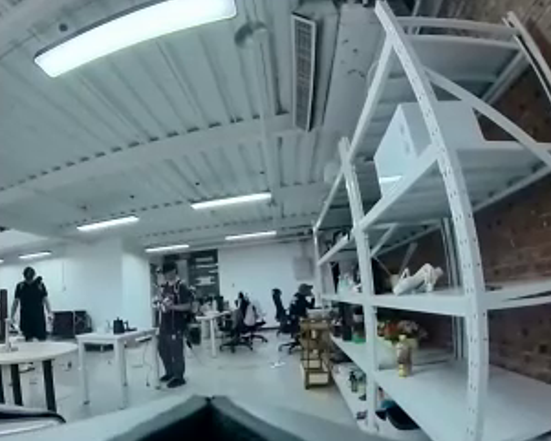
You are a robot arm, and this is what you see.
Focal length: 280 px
* **the spot at (96, 301) depth estimate:** 4.38m
* **the spot at (8, 335) range from camera:** 1.31m
* **closer: the spot at (370, 57) or the spot at (420, 61):** the spot at (420, 61)
